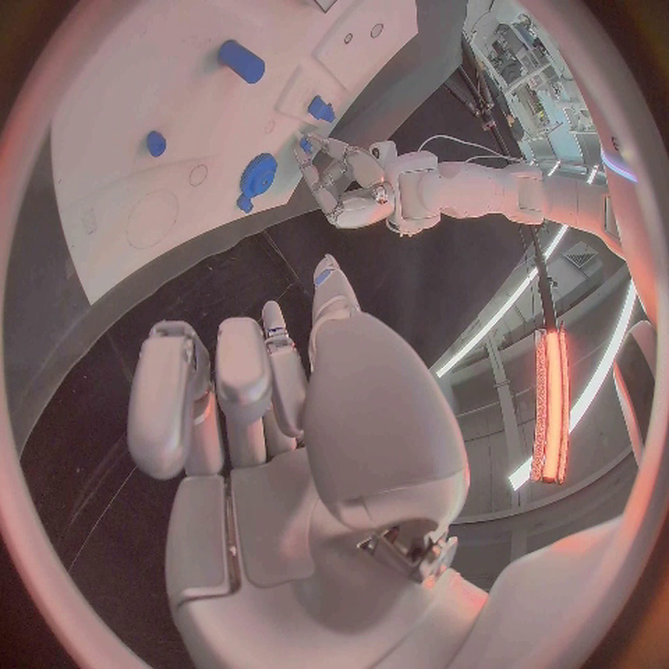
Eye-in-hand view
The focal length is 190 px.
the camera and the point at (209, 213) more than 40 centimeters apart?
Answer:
No
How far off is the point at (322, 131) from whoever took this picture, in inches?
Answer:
10.4 inches
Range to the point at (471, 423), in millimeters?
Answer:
2223 millimeters
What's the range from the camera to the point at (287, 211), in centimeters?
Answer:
45.4 centimeters
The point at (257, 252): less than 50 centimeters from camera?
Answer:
No
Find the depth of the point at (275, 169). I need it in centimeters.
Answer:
24.6 centimeters
